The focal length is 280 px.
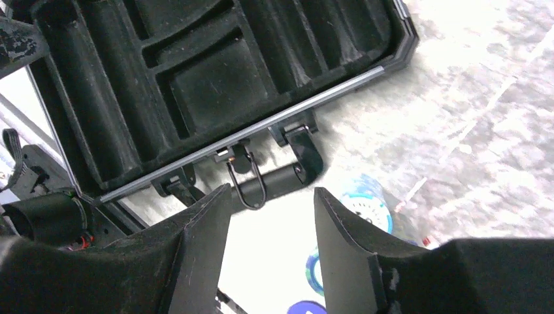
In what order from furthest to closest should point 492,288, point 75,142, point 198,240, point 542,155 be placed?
point 75,142 > point 542,155 > point 198,240 > point 492,288

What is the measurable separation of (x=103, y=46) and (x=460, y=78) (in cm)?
32.8

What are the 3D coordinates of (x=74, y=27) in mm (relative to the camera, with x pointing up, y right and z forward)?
(135, -219, 295)

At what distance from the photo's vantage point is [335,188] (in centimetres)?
25.7

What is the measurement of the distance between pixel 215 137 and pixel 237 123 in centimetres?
2.2

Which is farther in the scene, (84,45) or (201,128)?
(84,45)

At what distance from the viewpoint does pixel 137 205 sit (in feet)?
1.04

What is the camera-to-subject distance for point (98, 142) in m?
0.29

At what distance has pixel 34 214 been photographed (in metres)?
0.28

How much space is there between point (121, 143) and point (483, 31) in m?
0.34

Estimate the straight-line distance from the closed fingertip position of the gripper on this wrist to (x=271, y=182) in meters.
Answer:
0.10

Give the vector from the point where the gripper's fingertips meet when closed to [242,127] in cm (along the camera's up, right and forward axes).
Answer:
(4.1, -2.6, 7.8)

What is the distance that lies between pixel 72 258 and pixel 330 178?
22.8 centimetres

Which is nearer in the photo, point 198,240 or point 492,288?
point 492,288

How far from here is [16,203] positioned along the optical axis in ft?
0.91

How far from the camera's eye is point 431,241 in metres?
0.24

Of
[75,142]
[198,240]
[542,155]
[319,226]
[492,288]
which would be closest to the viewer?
[492,288]

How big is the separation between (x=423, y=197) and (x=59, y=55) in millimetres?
376

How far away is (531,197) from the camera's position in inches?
8.56

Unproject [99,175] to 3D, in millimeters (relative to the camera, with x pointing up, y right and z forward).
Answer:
(-20, -181, 279)

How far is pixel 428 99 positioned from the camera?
0.751 ft

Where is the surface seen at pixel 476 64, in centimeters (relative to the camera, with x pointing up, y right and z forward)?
(7.1, 15.1, 21.7)

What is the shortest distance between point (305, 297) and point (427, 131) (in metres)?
0.19

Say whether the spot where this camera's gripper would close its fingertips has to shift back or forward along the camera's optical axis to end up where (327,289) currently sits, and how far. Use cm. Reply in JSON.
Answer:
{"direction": "back", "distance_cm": 4.5}

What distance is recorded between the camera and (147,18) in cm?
27.8

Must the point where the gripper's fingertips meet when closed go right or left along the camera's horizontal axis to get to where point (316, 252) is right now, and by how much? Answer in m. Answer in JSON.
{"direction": "right", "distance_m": 0.030}

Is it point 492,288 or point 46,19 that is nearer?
point 492,288
